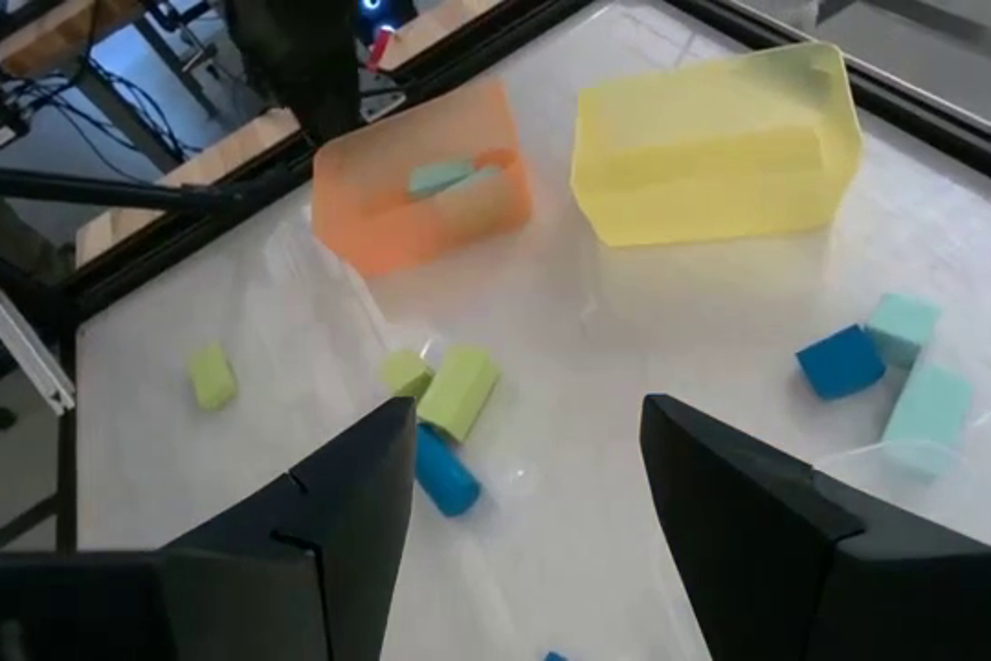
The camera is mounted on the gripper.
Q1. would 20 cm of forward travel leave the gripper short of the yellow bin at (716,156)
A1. yes

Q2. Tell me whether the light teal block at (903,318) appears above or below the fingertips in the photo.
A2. above

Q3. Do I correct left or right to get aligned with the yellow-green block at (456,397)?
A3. left

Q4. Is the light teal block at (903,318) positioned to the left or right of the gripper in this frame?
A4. right

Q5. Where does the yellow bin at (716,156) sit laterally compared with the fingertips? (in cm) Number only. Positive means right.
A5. +17.5

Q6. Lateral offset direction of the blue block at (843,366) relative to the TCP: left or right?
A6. right

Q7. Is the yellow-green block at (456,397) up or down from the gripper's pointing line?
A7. down

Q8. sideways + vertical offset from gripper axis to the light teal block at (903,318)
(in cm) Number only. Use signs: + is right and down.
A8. +22.7, +5.8

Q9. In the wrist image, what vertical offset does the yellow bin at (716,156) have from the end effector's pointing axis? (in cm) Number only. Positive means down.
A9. -1.6

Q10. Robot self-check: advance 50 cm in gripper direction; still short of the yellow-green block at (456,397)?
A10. no

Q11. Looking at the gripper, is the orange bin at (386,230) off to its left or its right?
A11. left

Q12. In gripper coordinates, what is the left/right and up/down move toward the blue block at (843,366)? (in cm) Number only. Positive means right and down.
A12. +19.6, +8.6

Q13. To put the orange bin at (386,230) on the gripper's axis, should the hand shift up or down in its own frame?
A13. down

